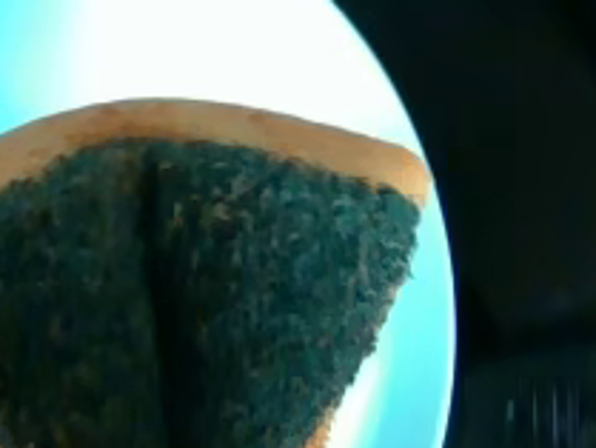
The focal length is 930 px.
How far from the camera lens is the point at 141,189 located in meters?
0.081

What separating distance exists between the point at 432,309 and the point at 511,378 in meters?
0.024

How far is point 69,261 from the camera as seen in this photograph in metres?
0.077

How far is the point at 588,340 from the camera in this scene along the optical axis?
21.4 centimetres

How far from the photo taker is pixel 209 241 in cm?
8.0

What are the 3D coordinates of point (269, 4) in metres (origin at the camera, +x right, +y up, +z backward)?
(-0.007, 0.052, -0.218)

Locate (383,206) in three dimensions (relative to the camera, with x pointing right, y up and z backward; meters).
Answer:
(0.008, 0.002, -0.088)

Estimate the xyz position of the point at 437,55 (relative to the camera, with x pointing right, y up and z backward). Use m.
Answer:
(0.040, 0.050, -0.279)

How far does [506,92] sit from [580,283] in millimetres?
63

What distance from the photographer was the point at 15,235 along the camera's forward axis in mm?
77

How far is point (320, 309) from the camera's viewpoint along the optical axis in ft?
0.276

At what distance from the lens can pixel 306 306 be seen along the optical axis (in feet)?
0.273

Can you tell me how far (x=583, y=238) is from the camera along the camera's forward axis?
30.4 cm

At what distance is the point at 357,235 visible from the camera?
87mm
